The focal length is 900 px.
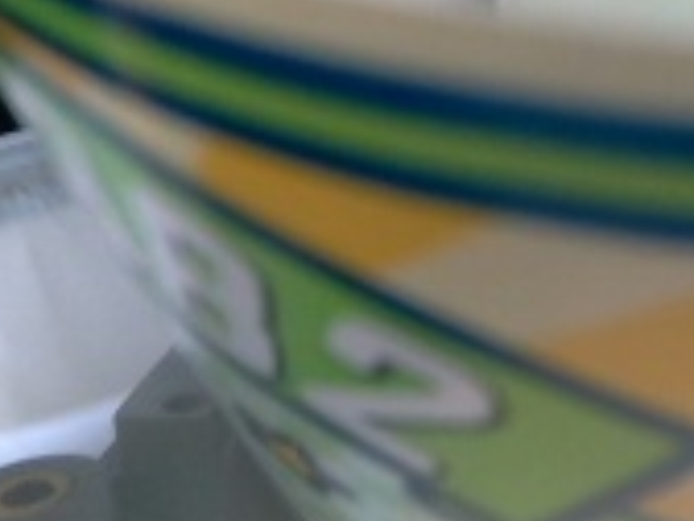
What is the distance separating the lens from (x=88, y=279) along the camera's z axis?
34.0 centimetres

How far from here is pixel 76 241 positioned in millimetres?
334

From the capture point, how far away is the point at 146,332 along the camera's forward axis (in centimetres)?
35.6

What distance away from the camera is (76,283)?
1.109ft

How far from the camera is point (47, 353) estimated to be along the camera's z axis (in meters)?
0.34

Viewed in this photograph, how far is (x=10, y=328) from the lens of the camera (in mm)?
332
